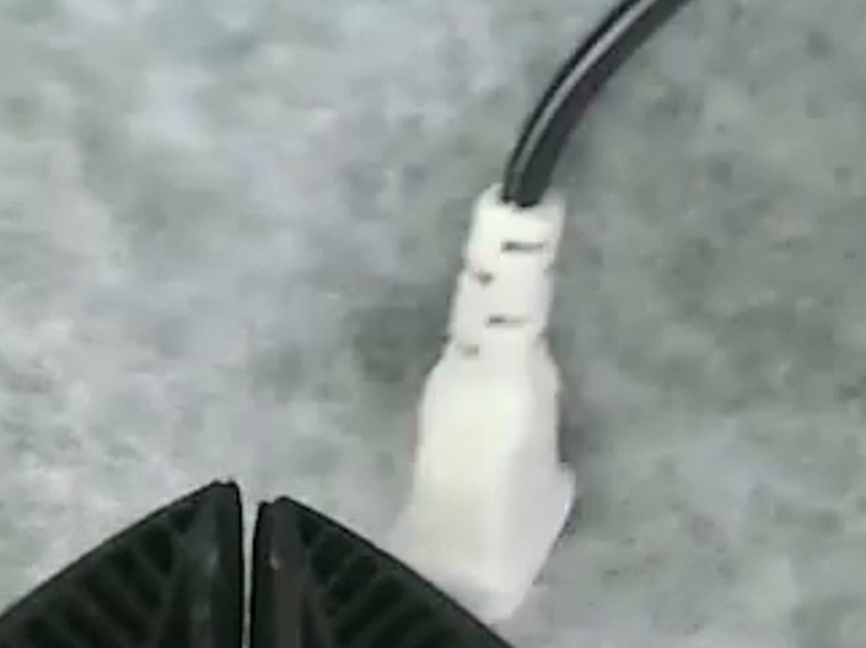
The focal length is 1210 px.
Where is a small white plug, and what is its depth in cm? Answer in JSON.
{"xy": [493, 488], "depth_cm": 12.6}
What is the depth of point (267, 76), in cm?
11.0
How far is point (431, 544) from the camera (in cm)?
13.2
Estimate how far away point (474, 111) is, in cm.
10.9
